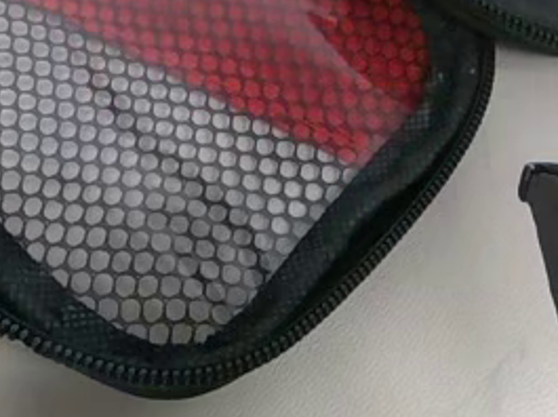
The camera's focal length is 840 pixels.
The estimated depth of the point at column 226, row 262 from the camera is 155 millimeters.
Measured from the camera, the point at column 41, row 41 is 164 millimeters away.
The point at column 260, row 93 and the point at column 1, row 45 are 53 millimeters apart.
The point at column 182, row 340 is at a depth of 147 millimeters.
